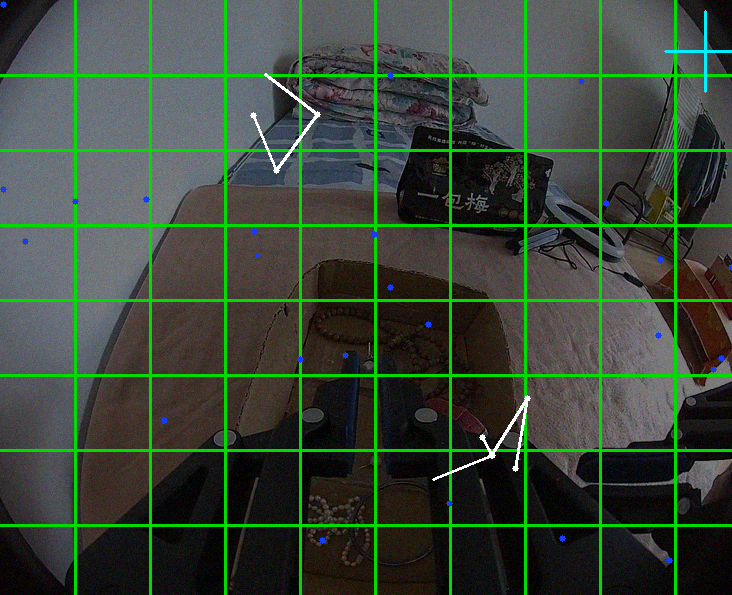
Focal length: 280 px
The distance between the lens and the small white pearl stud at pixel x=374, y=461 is 183 mm.
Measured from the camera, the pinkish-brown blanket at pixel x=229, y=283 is 290 mm away.
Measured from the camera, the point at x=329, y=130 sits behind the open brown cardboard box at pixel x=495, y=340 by 559 mm.
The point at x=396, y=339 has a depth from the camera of 244 mm.
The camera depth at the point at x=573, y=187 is 1580 mm.
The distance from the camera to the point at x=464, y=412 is 167 mm.
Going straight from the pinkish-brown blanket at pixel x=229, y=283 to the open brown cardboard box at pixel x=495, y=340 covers 276 mm.
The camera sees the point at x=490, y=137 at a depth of 1108 mm.
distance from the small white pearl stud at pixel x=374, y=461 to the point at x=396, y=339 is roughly 107 mm
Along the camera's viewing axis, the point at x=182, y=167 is 353 mm out.
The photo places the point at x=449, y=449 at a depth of 64 mm.
